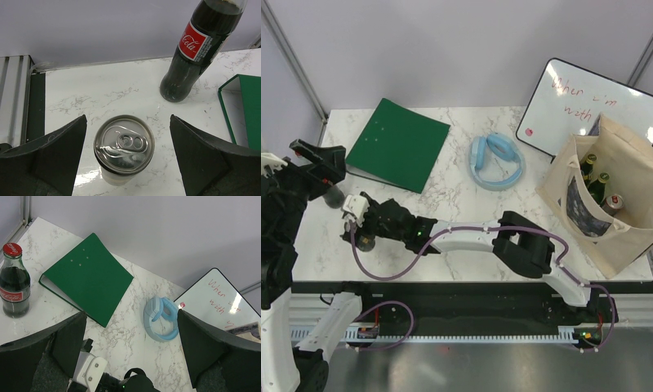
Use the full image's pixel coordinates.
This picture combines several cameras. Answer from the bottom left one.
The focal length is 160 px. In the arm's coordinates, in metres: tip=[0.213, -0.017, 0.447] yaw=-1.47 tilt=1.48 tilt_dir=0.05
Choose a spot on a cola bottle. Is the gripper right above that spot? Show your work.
Cola bottle: at (14, 284)
Where the gripper would land: (56, 373)
Gap right in the image ≈ -0.150 m
Gap up in the image ≈ 0.141 m
Image right, in the arm's axes = (cos(yaw), sin(yaw)) = (cos(-1.47), sin(-1.47)) = (0.101, -0.995)
Image up, in the arm's axes = (-sin(yaw), cos(yaw)) = (0.995, 0.101)
Move = gap right × image right + gap up × image up = -0.150 × (0.101, -0.995) + 0.141 × (0.995, 0.101) = (0.125, 0.163) m
New position = tip + move = (0.213, -0.017) + (0.125, 0.163) = (0.338, 0.146) m
Length of the move = √(0.125² + 0.163²) = 0.205 m
Lined up (within 0.02 m)? 0.205 ≥ 0.02, so no
